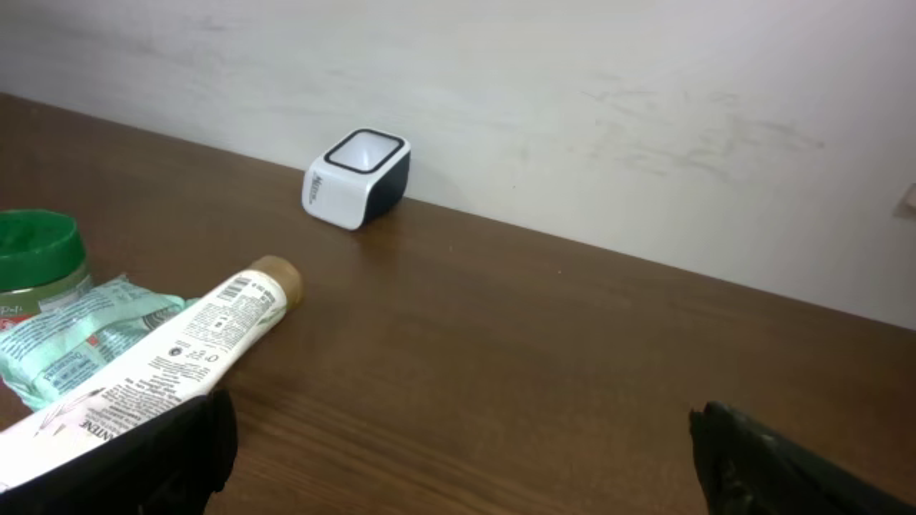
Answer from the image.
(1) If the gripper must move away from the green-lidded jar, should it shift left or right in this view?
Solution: right
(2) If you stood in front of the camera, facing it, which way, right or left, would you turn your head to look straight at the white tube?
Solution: right
